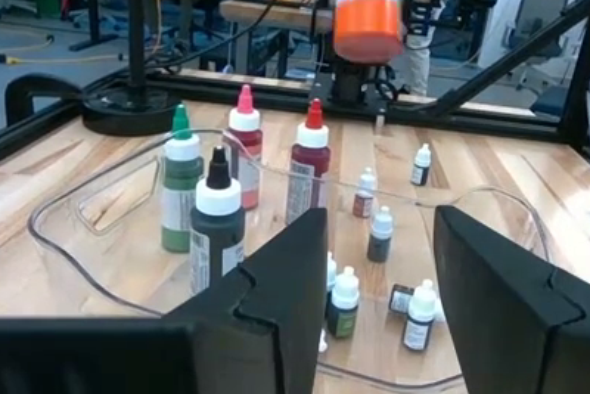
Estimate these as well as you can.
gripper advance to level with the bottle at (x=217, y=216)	5.4 inches
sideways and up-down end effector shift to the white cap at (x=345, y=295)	0.3 inches left, then 5.7 inches down
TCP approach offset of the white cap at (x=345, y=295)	6.6 inches
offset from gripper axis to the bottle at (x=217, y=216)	3.1 inches left, then 2.7 inches down
